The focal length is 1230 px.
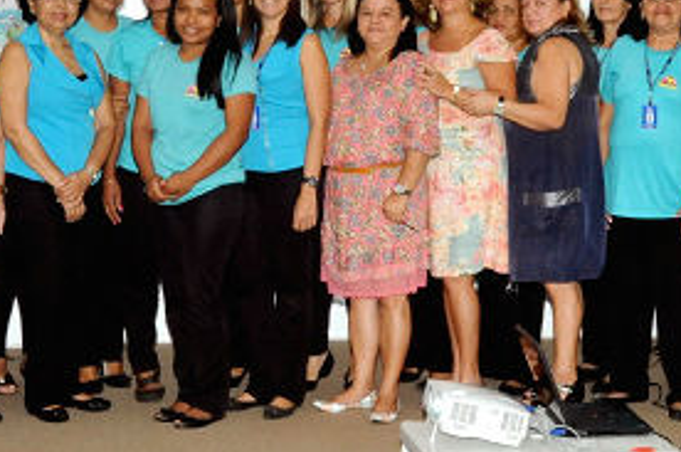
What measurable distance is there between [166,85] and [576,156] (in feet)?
4.76

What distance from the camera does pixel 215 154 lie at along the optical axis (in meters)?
4.15

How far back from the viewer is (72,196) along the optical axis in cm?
428

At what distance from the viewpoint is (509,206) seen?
14.4ft

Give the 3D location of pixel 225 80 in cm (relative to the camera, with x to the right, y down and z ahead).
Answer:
(-39, -50, 417)

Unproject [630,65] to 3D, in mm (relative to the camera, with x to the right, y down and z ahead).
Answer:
(1053, -582, 4417)

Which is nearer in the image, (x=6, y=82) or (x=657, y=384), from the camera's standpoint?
(x=6, y=82)

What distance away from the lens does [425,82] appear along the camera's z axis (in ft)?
13.6

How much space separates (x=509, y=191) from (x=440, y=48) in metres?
0.57

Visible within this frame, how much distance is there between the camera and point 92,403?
4.55 meters

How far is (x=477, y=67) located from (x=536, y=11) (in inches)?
11.8

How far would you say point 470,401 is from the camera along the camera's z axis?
9.93 ft

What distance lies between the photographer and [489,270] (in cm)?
471

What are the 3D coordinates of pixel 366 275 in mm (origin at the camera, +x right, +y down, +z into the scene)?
(91, 169, 4301)

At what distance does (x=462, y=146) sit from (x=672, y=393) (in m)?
1.19

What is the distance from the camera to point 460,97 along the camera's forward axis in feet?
13.6

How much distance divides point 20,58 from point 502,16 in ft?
5.97

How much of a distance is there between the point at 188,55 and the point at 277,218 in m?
0.70

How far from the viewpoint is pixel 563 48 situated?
13.8ft
